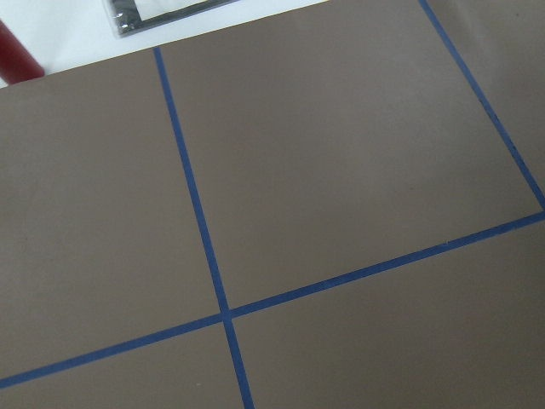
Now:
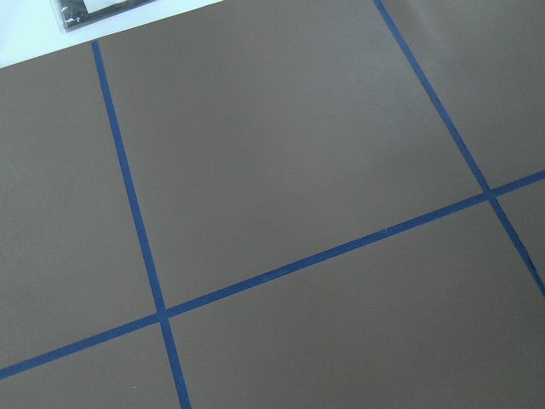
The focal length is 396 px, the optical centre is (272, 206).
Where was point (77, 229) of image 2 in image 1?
[142, 228]
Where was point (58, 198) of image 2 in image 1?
[123, 197]
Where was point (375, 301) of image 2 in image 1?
[437, 312]
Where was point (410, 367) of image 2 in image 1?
[472, 379]
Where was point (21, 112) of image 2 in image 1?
[87, 112]
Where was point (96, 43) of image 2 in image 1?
[158, 49]
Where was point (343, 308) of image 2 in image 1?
[405, 317]
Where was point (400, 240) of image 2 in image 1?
[461, 253]
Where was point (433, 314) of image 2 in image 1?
[494, 328]
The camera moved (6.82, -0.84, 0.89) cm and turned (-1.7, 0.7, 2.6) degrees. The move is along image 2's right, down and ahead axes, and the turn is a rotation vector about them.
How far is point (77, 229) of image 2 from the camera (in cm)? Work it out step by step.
Match in image 1: (142, 228)
Lens distortion: small
Without the rotation = (142, 228) rotated by (1.7, -0.7, -2.6) degrees = (138, 222)
Shift in x = 138 - 77 = 61 px
Pixels from centre = 138 - 272 = -134 px
Depth = (focal length * move right - pixels from centre * move ahead) / shift = (396 * 6.82 - (-134) * 0.89) / 61 = (2700.72 - (-119.26)) / 61 = 2819.98 / 61 = 46.2 cm
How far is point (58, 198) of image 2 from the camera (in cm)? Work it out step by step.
Match in image 1: (123, 197)
Lens distortion: small
Without the rotation = (123, 197) rotated by (1.7, -0.7, -2.6) degrees = (117, 192)
Shift in x = 117 - 58 = 59 px
Pixels from centre = 117 - 272 = -155 px
Depth = (focal length * move right - pixels from centre * move ahead) / shift = (396 * 6.82 - (-155) * 0.89) / 59 = (2700.72 - (-137.95)) / 59 = 2838.67 / 59 = 48.1 cm
